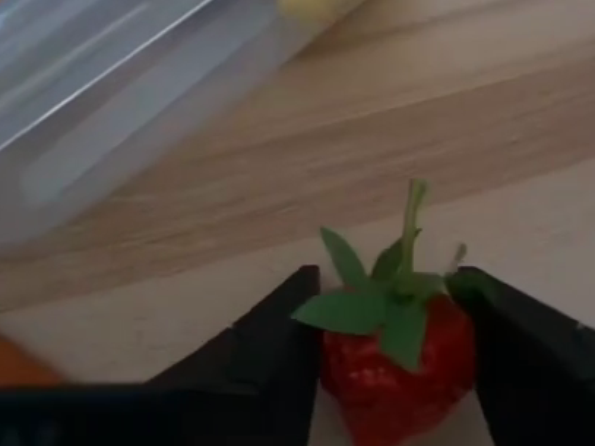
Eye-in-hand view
the spot at pixel <496, 163> depth estimate (cm)	9.9
the red toy strawberry at <396, 369> camera distance (cm)	8.0
the spot at pixel <550, 46> compared to the spot at pixel <168, 416>, nearer	spot at pixel <168, 416>
the green leaf cap at <379, 296> depth (from camera) (cm)	8.8
the spot at pixel <31, 373> z-depth (cm)	10.5
